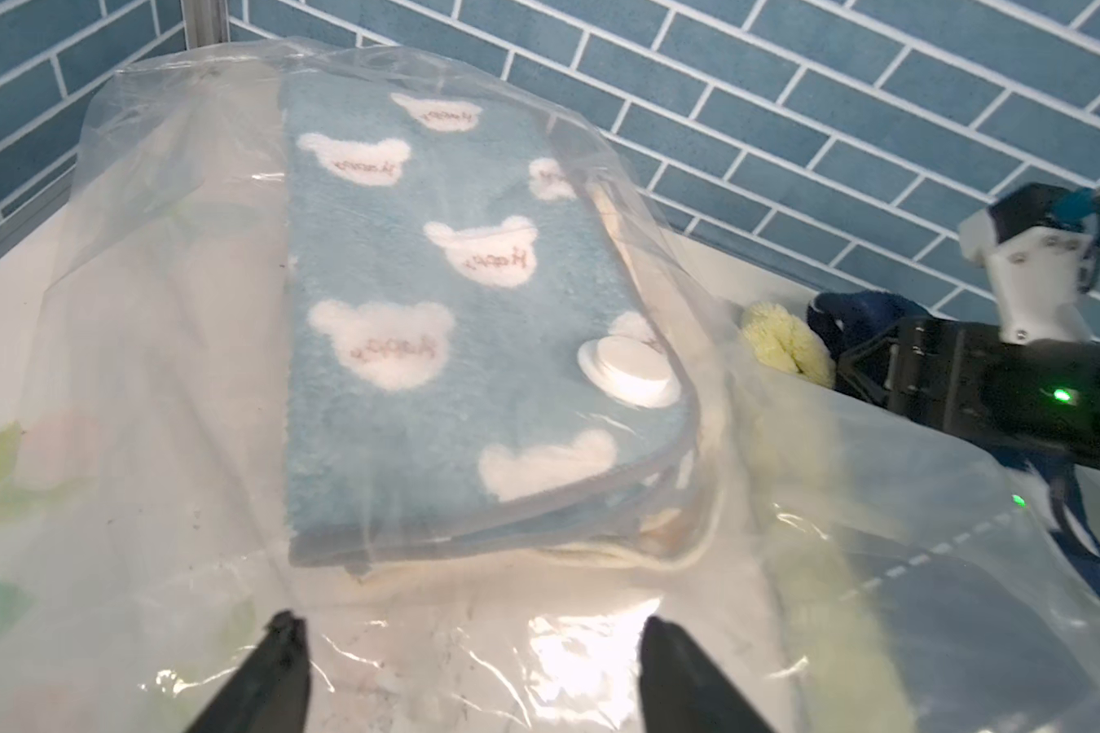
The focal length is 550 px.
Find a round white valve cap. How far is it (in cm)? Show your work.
Position in the image: (622, 363)
Endpoints: (581, 346), (679, 395)
Apparent size = sqrt((679 - 581)**2 + (395 - 346)**2) = 110 px
Real size ~ 5.9 cm
Distance from the camera = focal length * real size / apparent size = 550 * 5.9 / 110 = 29.5 cm
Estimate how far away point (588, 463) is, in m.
0.276
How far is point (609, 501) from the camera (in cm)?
28.0
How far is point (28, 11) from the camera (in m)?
0.385
